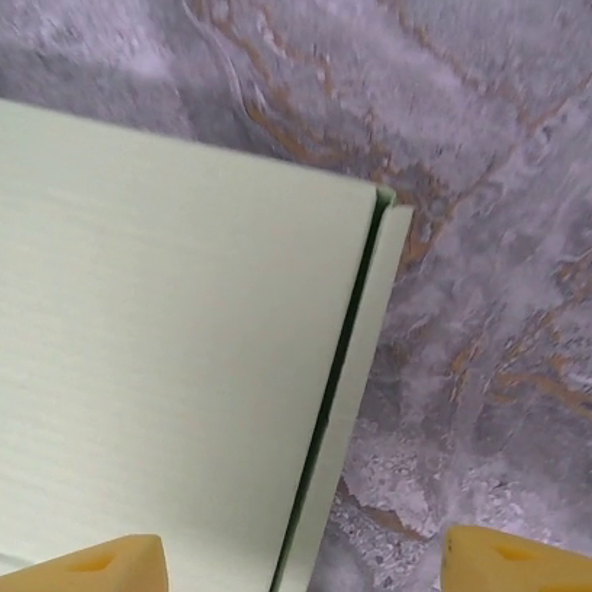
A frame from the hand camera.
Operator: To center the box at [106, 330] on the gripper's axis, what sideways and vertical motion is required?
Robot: 4.3cm left / 2.0cm up
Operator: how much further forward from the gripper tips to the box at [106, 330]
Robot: 4.7cm
